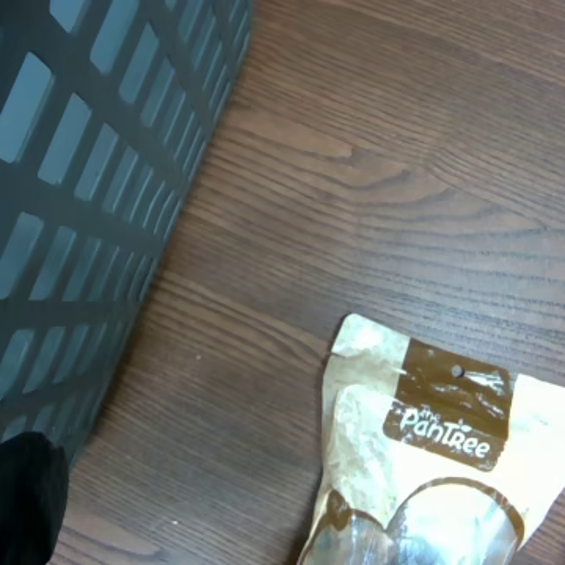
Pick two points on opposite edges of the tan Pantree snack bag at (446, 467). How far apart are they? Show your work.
Actual size ~ 14.3 cm
Edge pixels: (322, 438), (557, 493)
Size in the image = sqrt((557 - 322)**2 + (493 - 438)**2) = 241 px
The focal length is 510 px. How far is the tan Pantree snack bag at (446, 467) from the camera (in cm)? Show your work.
Depth = focal length * actual size / size in the image = 510 * 14.3 / 241 = 30.3 cm
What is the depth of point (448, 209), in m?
0.326
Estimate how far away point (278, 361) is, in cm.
32.5
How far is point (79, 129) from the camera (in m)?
0.167
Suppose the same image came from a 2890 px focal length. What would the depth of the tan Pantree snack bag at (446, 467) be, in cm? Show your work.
Depth = focal length * actual size / size in the image = 2890 * 14.3 / 241 = 171.5 cm
